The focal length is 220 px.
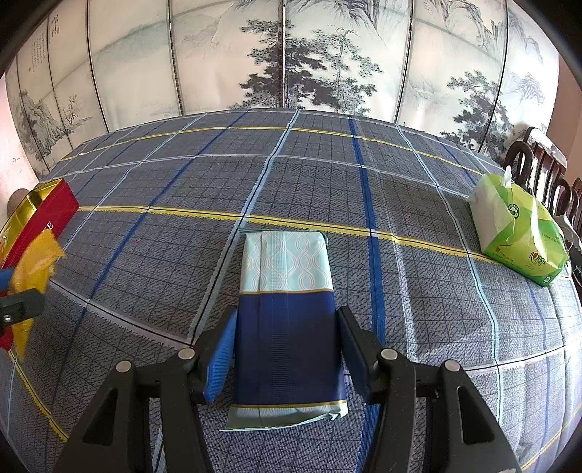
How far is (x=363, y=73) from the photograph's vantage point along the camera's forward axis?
0.63 metres

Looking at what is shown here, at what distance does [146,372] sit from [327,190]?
0.20 metres

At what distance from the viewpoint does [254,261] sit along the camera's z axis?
0.426 feet

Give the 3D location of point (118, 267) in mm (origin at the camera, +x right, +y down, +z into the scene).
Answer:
(-138, 13, 145)

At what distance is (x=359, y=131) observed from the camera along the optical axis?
1.057ft

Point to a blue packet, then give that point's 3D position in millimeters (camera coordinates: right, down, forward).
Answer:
[287,312], at (0, 30, 109)

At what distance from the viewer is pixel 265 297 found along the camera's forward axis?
11.4 centimetres

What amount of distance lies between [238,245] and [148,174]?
191mm

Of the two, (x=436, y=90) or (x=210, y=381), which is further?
(x=436, y=90)

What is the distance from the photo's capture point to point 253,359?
0.09 meters

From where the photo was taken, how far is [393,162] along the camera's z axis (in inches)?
10.01

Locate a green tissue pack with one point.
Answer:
[516, 233]

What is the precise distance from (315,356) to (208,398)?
2.03 inches

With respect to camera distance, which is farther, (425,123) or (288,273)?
(425,123)

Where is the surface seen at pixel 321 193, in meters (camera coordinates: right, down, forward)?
(0.032, -0.054, 0.201)

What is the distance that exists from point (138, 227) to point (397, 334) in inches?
8.79

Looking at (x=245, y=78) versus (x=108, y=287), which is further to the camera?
(x=245, y=78)

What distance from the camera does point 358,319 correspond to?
0.12 meters

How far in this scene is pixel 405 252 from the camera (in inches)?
6.17
